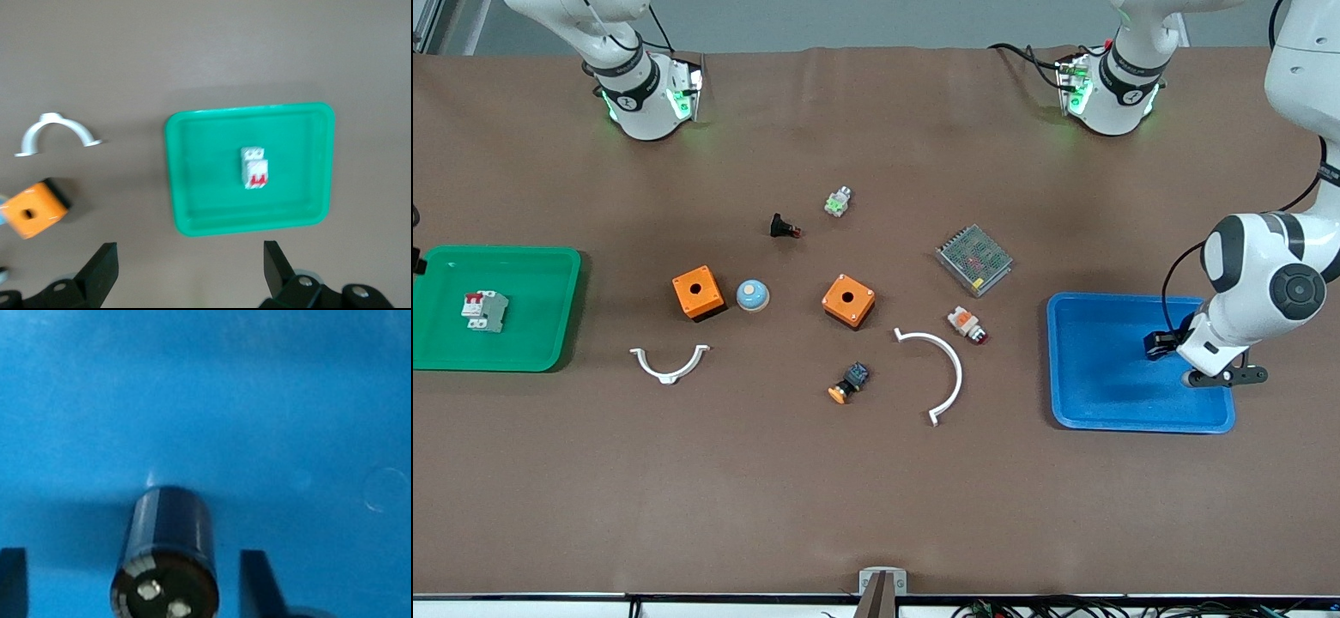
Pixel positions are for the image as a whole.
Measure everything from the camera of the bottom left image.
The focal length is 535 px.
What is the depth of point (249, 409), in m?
0.180
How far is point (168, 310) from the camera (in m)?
0.174
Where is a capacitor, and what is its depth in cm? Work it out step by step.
Pixel: (164, 566)
Edge pixels: (118, 566), (215, 566)
Size in the image = 215 - 118 = 97 px
Actual size: about 2.7 cm
Distance = focal length * actual size / size in the image = 535 * 2.7 / 97 = 14.9 cm
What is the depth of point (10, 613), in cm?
14.2
